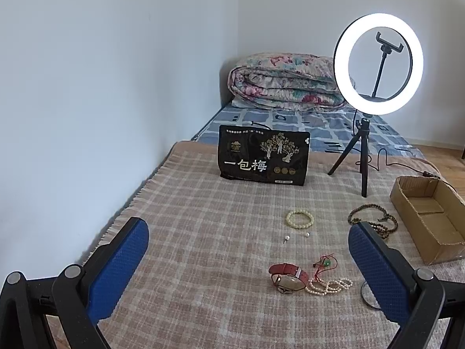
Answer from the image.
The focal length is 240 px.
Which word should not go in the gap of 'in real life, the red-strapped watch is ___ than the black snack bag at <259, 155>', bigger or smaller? bigger
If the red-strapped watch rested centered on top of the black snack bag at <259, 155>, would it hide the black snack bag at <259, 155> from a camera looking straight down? no
